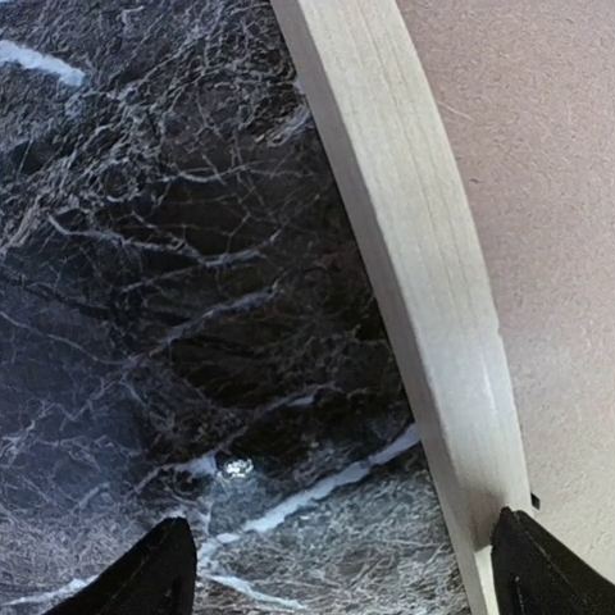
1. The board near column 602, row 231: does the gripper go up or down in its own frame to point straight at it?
up
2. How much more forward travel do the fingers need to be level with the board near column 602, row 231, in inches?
1.8
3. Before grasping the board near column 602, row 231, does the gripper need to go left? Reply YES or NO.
NO
